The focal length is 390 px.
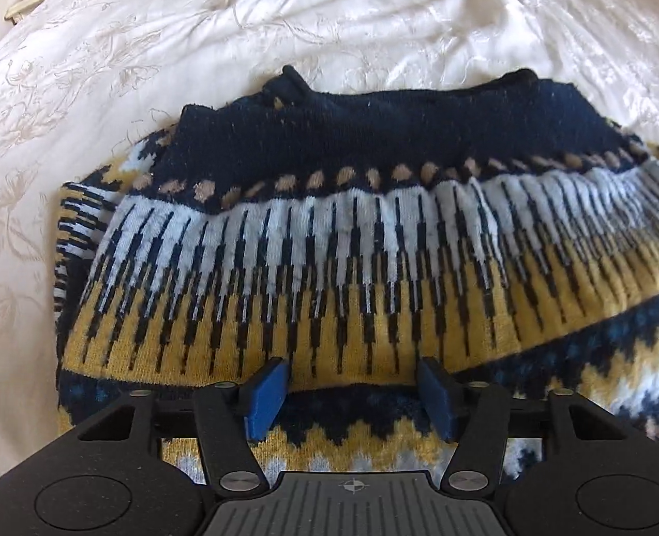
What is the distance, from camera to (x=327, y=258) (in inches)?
6.72

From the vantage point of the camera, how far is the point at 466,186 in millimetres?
181

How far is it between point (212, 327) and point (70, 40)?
0.444m

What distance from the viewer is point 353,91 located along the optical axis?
0.242m

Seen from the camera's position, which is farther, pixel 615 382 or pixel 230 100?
pixel 230 100

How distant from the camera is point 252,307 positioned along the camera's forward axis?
0.161 m

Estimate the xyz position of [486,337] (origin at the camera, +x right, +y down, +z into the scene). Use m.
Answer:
(0.065, 0.028, 0.148)

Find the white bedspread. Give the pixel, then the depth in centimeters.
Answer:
(357, 11), 31.0 centimeters

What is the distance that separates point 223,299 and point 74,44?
0.408 meters

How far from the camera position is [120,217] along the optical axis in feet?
0.543

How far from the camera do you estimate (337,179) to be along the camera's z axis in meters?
0.186

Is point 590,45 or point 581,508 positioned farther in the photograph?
point 590,45

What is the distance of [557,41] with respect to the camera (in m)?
0.296

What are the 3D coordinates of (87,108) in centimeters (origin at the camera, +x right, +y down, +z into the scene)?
(-19.7, -12.9, 24.7)

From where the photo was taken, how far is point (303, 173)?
18.9 cm

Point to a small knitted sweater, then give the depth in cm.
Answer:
(357,255), 17.0 cm

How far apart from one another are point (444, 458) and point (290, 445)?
5.8 cm

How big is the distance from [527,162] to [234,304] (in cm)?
17.2

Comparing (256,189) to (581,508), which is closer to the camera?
(581,508)
